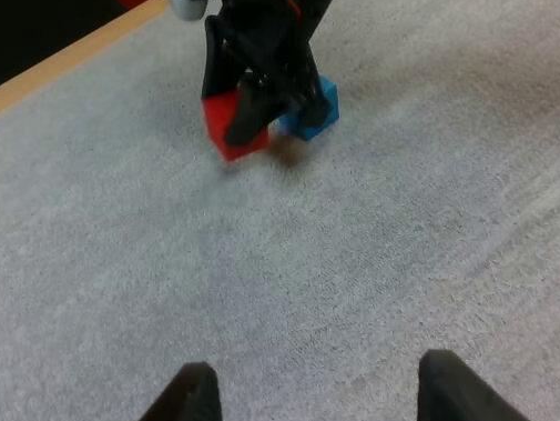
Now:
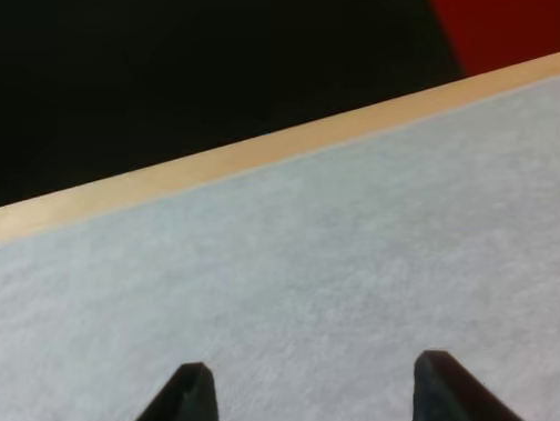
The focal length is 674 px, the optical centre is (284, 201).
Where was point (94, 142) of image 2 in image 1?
out of view
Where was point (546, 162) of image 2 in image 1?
[178, 73]
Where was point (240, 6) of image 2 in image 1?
out of view
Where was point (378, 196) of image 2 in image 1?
[47, 142]
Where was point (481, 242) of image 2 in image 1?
[138, 150]
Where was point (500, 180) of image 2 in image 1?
[145, 98]
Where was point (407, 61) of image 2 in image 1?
[82, 28]
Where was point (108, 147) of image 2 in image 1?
out of view
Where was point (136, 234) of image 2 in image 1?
out of view
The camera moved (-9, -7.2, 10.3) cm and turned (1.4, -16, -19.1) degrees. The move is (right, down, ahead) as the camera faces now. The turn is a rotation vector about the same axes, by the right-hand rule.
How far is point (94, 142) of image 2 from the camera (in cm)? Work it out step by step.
In image 1: out of view, so can't triangulate
Depth: about 71.0 cm
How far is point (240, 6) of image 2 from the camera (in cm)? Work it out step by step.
In image 1: out of view, so can't triangulate
Depth: about 83.3 cm
